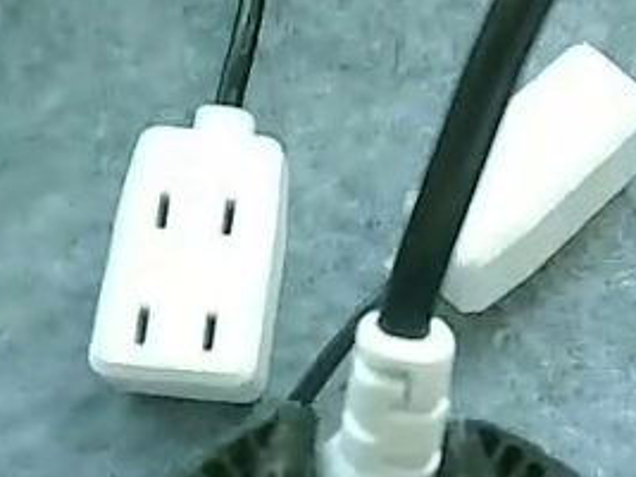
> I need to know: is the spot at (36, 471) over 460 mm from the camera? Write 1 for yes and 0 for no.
0
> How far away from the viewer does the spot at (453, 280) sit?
Depth: 19.4 cm.
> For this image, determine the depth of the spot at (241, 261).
The spot at (241, 261) sits about 20.1 cm away.
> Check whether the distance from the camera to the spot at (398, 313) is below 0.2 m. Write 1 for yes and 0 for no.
1
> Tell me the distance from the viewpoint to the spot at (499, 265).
Roughly 19.2 cm from the viewpoint.
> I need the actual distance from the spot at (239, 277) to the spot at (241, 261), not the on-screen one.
It's about 0.3 cm.
